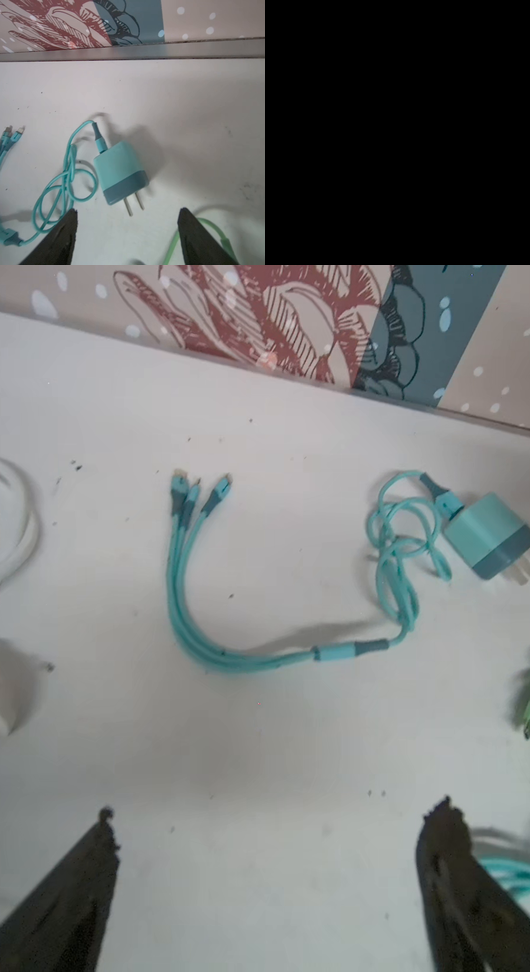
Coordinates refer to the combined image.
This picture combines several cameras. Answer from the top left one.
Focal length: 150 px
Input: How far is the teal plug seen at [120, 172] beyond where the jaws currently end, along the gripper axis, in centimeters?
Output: 4.4
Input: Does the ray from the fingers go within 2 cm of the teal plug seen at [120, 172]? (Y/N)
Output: Y
